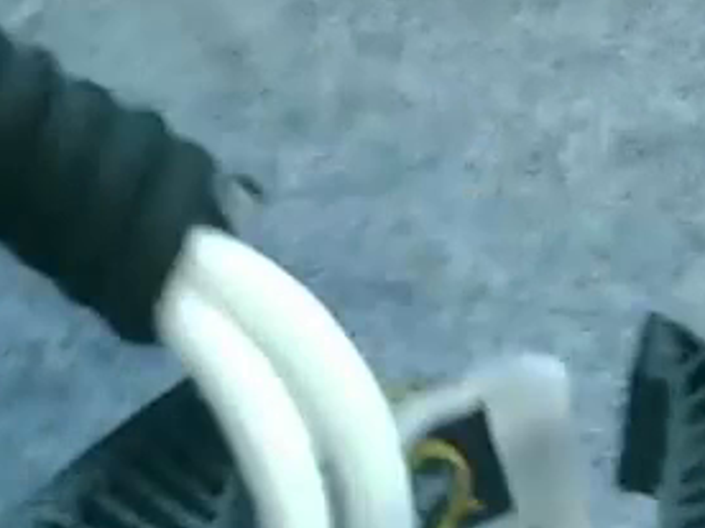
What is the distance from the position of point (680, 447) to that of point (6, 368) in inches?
5.06

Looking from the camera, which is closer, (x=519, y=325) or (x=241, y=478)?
(x=241, y=478)

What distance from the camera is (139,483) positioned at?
10.4 centimetres

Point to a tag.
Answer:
(489, 503)

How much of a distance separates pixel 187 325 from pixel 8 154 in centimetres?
2.2

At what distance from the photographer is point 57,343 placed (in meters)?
0.203

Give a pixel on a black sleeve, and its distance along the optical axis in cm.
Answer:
[14, 159], 10.4 cm

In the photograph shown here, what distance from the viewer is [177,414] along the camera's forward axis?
0.113m

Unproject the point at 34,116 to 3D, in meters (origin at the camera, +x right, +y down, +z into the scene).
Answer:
(-0.028, -0.013, 0.103)

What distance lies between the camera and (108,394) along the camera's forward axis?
20.0cm

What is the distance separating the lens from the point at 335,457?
10.7 centimetres

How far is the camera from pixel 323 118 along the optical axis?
0.725 ft

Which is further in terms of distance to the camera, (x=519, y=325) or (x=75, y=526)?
(x=519, y=325)

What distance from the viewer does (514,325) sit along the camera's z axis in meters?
0.203

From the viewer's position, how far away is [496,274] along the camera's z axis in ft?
0.681

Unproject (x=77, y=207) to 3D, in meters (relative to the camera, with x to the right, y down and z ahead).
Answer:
(-0.024, -0.005, 0.103)

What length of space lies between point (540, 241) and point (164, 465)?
4.65 inches

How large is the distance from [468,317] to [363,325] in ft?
0.060
